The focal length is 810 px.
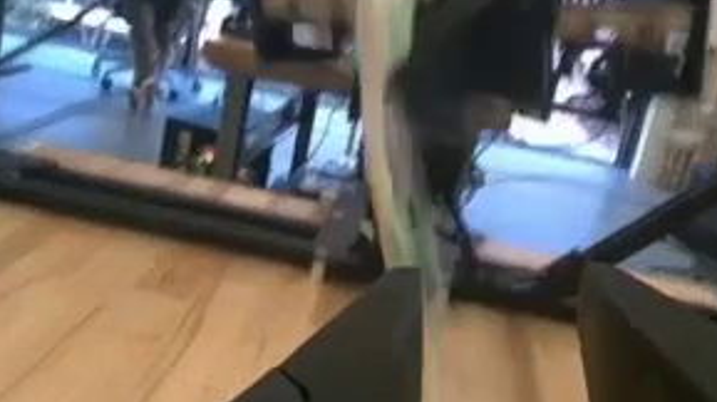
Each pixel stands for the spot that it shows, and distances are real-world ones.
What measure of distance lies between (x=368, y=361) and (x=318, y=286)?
0.60 metres

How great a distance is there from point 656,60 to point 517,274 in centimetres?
46.0

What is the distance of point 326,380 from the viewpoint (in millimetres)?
72

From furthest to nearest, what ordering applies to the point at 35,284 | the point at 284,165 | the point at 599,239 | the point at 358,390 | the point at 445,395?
the point at 284,165, the point at 599,239, the point at 35,284, the point at 445,395, the point at 358,390

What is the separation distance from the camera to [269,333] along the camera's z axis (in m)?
0.58

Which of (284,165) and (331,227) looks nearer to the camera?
(331,227)

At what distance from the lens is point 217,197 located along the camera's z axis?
0.84 m

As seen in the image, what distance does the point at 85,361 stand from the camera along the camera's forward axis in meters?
0.51

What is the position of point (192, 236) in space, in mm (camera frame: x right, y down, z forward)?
(-142, 30, 718)

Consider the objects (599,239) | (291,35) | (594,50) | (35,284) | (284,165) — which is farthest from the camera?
(284,165)

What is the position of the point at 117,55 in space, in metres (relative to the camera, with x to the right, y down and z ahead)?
(-1.258, -0.772, 4.332)

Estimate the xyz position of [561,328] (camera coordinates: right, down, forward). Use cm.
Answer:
(17.6, 11.0, 68.8)

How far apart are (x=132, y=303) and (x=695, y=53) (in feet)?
1.43

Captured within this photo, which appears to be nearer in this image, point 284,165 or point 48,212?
point 48,212

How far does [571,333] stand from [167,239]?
0.35 metres

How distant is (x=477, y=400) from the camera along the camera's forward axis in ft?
1.79

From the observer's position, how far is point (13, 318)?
54.2 cm

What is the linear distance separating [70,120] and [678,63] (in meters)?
3.97

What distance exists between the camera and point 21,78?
4.39 metres

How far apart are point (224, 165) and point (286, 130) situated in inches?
31.27

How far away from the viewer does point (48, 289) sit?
58.7cm

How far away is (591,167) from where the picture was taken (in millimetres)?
4334

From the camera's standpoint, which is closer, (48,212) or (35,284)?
(35,284)
